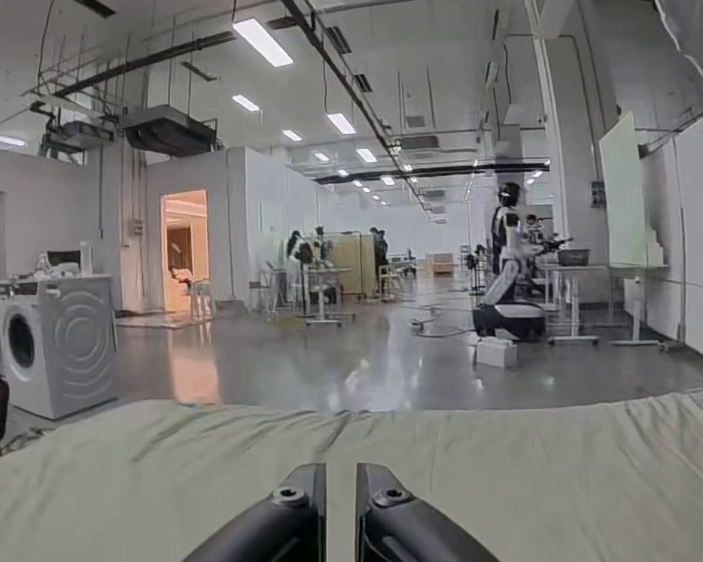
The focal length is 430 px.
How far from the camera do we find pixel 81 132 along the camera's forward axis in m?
6.16

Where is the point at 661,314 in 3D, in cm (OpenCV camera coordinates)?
(292.0, 31.6, 336.5)

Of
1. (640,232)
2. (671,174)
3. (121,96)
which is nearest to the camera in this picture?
(671,174)

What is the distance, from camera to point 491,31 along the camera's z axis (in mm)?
6282

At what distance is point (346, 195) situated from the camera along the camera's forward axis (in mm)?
7841

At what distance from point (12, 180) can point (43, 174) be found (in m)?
0.67

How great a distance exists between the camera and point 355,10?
601.9 centimetres

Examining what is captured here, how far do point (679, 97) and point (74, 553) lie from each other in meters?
8.45

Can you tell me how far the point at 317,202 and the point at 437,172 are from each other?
7.500 ft

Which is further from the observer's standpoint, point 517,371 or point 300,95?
point 300,95

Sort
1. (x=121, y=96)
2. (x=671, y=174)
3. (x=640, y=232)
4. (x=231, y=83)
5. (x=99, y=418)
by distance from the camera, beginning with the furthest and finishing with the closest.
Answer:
(x=231, y=83) → (x=121, y=96) → (x=640, y=232) → (x=671, y=174) → (x=99, y=418)

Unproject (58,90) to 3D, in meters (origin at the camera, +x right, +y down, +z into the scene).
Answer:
(-4.895, -3.213, 5.629)

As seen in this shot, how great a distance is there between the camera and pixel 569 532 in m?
0.48

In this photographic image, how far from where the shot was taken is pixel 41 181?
5.96m

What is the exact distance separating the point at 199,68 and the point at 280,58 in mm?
2917

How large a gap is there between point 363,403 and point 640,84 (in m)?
6.78

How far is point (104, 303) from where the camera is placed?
242.3cm

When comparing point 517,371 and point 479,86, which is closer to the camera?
point 517,371

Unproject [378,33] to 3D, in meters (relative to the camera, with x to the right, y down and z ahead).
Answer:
(0.481, -4.267, 6.602)

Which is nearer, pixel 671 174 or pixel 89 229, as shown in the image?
pixel 671 174

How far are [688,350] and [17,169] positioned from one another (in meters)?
9.08

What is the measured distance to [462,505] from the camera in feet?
1.94

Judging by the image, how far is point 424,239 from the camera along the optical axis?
742.8cm
